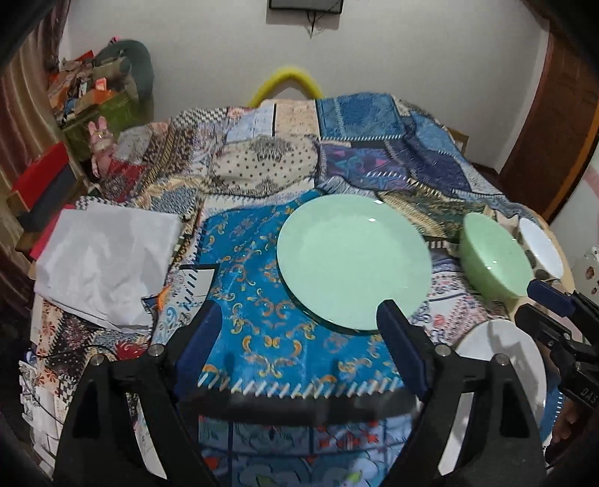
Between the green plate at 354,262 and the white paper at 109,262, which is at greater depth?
The white paper
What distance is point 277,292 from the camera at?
0.226 m
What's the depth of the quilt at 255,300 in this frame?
0.218 m
